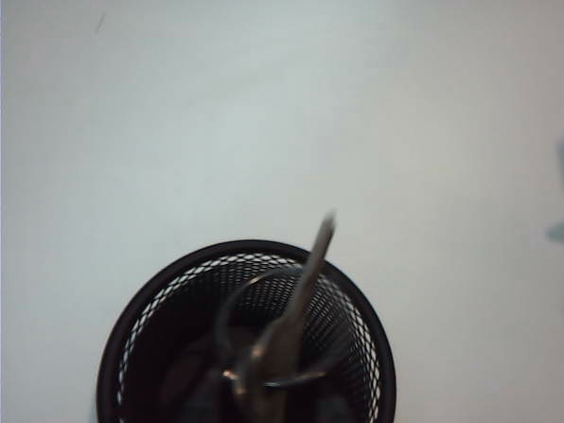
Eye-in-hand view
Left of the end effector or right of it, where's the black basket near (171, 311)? left
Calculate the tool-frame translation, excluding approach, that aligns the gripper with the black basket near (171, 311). 4.1 centimeters to the left, 2.1 centimeters down
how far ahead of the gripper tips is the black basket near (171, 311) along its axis 5.5 centimeters
